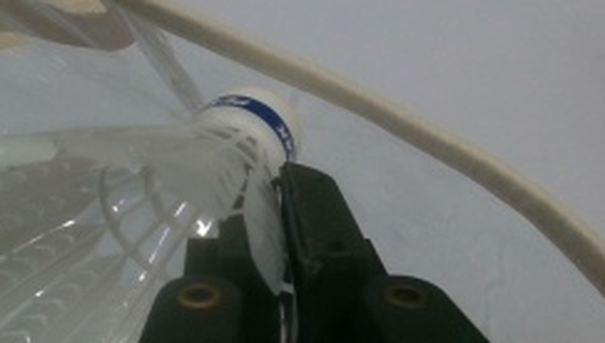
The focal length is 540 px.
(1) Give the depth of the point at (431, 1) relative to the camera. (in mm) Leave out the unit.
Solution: 444
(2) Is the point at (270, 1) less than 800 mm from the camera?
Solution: yep
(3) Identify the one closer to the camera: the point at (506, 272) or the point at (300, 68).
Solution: point at (300, 68)
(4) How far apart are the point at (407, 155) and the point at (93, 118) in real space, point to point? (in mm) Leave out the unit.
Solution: 210
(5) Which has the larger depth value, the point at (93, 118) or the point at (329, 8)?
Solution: point at (329, 8)
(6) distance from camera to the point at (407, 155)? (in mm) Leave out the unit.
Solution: 382
